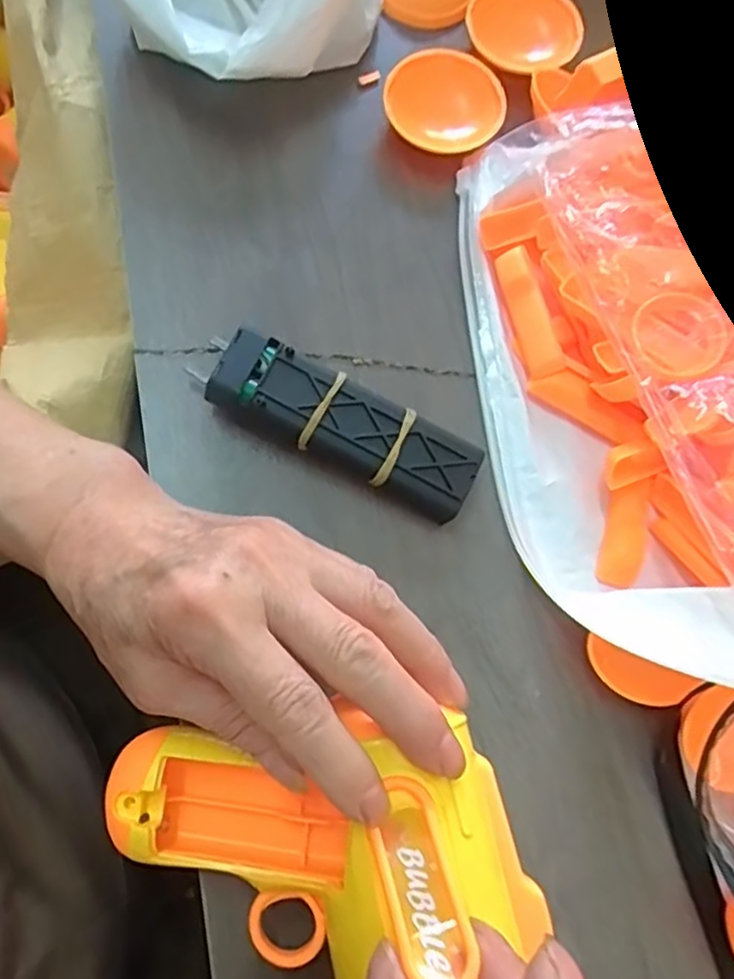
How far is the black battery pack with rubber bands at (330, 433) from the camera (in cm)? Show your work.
Endpoints: (217, 361), (472, 488)
True size ≈ 11.4 cm
Apparent size = √((472 − 217)² + (488 − 361)²) = 285 px
Focal length ≈ 670 px
Depth = focal length × true size ÷ apparent size = 670 × 11.4 ÷ 285 = 26.8 cm
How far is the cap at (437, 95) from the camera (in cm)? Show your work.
Endpoints: (382, 101), (507, 101)
True size ≈ 5.7 cm
Apparent size = 507 − 382 = 125 px
Depth = focal length × true size ÷ apparent size = 670 × 5.7 ÷ 125 = 30.6 cm
